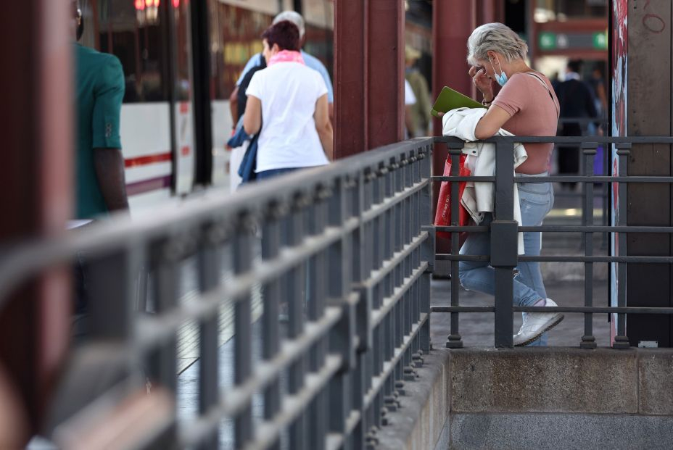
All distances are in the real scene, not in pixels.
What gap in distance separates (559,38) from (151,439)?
65.3 m

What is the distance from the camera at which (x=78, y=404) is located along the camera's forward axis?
3.22m

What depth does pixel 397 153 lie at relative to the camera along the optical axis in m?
8.85

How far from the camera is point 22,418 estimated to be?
10.1 ft

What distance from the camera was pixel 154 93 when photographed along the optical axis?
24.3m

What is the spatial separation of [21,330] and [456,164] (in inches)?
319

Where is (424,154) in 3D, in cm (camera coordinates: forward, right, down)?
(1112, 38, -30)

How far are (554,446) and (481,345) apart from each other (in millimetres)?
1098

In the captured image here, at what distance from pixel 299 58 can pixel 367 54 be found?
2487 mm

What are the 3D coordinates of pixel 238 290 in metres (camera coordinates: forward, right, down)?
(4.43, -0.17, 0.11)

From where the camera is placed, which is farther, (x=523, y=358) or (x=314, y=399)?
(x=523, y=358)

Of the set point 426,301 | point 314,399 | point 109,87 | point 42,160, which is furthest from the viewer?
point 426,301

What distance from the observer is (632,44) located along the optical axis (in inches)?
460

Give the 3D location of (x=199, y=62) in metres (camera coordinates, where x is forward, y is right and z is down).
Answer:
(27.53, -1.45, -1.72)

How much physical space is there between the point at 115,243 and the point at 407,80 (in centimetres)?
2942

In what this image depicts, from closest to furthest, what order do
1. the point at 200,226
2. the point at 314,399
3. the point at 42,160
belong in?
the point at 42,160 < the point at 200,226 < the point at 314,399

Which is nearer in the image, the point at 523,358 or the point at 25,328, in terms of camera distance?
the point at 25,328

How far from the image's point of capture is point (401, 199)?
9.21 m

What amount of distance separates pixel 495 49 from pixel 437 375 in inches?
63.6

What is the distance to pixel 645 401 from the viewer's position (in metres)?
11.5

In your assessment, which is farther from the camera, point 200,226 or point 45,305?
point 200,226

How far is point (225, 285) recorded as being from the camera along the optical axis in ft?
14.3

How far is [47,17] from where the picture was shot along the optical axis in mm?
3420
